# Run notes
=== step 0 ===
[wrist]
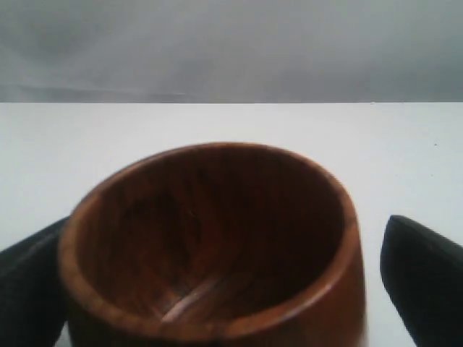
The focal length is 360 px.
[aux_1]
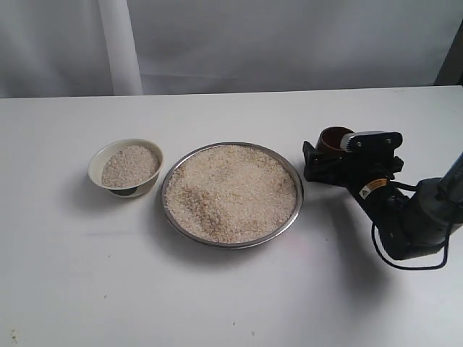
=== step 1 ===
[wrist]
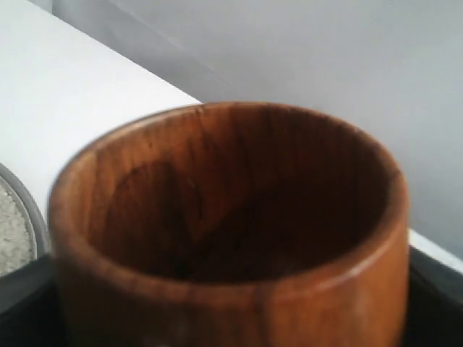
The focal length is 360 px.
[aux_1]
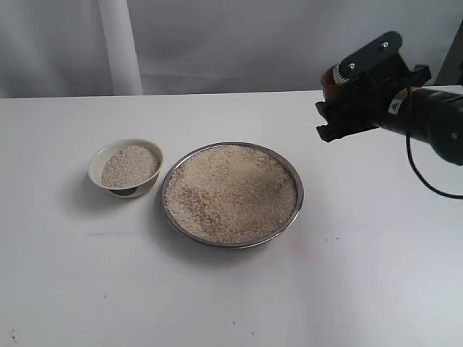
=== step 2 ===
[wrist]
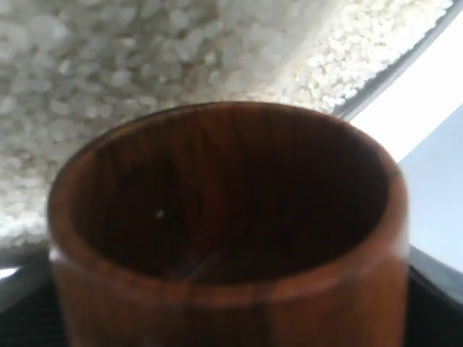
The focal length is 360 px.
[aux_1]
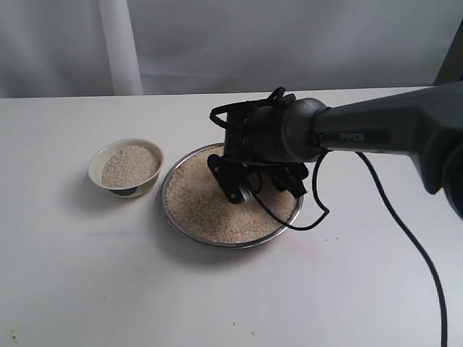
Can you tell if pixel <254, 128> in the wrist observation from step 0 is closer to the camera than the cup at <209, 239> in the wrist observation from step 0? no
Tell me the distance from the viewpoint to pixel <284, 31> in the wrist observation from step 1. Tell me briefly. The camera is 47.1 centimeters from pixel <284, 31> in the wrist observation from step 1.
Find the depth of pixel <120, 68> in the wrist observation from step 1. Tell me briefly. The camera is 42.7 centimeters from pixel <120, 68> in the wrist observation from step 1.
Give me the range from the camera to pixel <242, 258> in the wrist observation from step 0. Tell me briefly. Its depth is about 12.2 centimeters.
